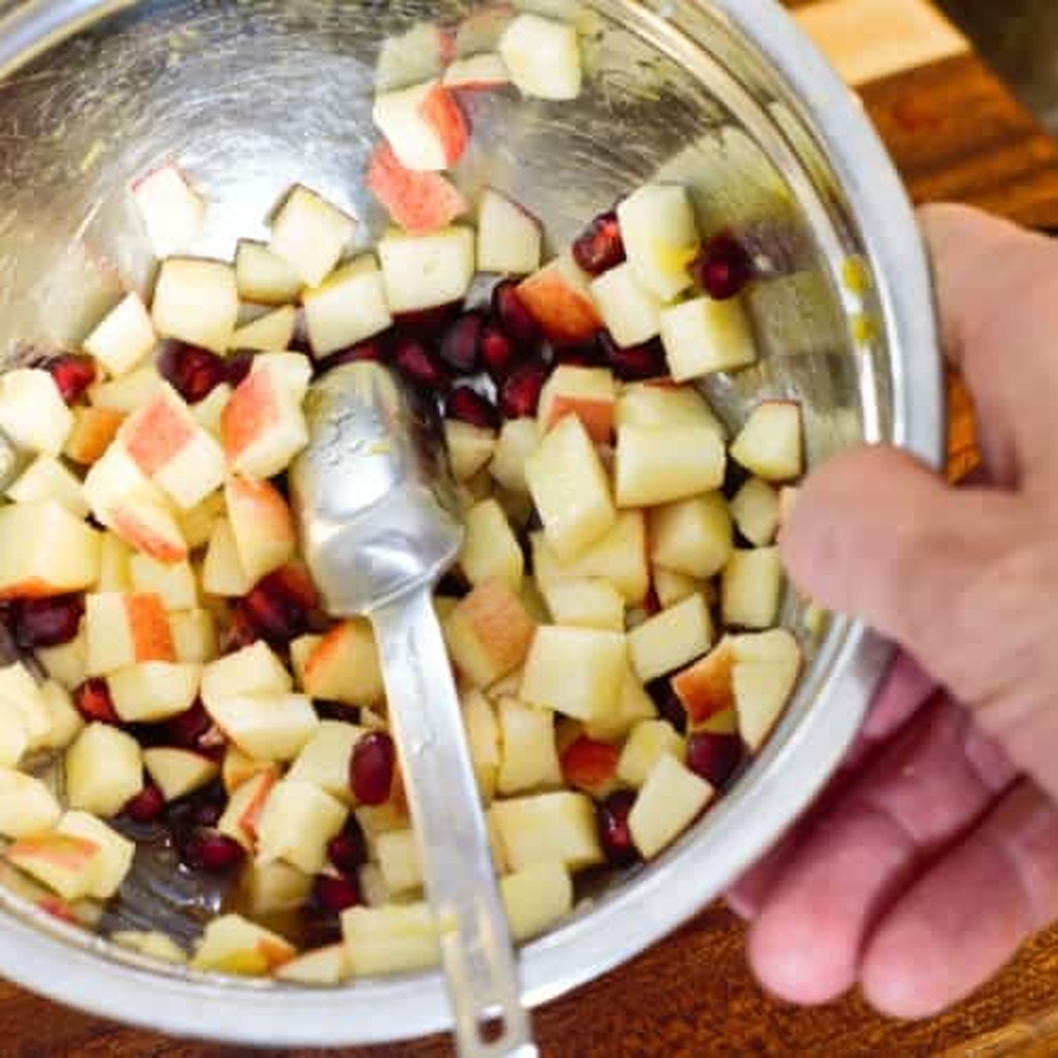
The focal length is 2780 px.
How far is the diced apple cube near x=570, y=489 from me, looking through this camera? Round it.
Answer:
Depth: 36 centimeters.
